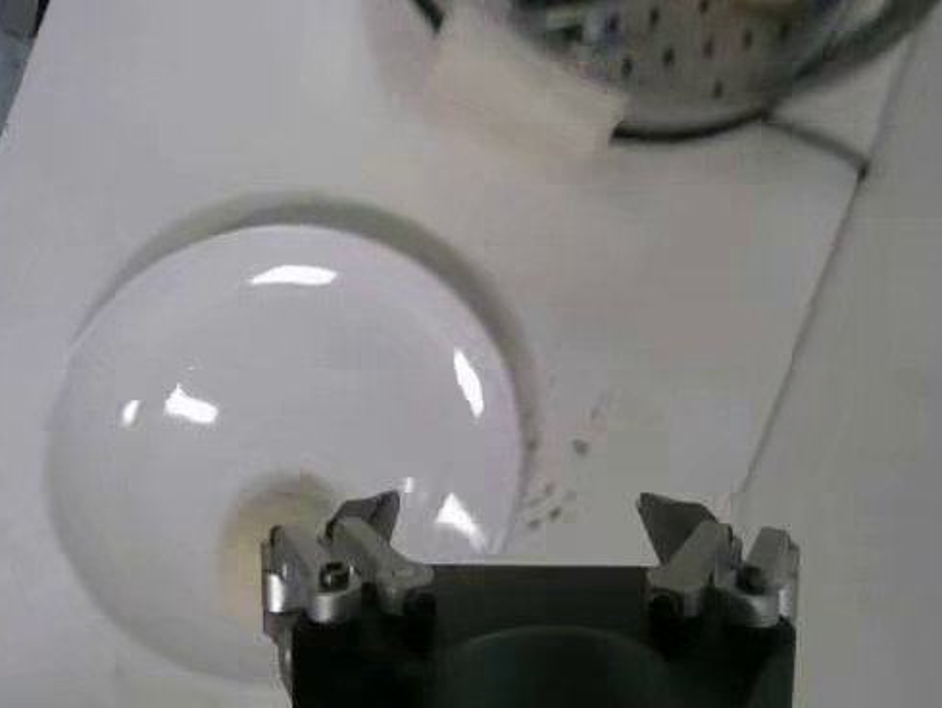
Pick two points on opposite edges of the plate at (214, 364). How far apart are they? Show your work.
Real span ≈ 31.3 cm
Opposite edges: (63, 545), (480, 323)
Apparent span = sqrt((480 - 63)^2 + (545 - 323)^2) = 472 px
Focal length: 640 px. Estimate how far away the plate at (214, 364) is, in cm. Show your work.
Distance = focal length * real span / apparent span = 640 * 31.3 / 472 = 42.4 cm
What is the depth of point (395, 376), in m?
0.454
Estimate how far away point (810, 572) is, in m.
0.439
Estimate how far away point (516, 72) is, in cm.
26.4
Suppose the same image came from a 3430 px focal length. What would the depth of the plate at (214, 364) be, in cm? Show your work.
Distance = focal length * real span / apparent span = 3430 * 31.3 / 472 = 227.5 cm
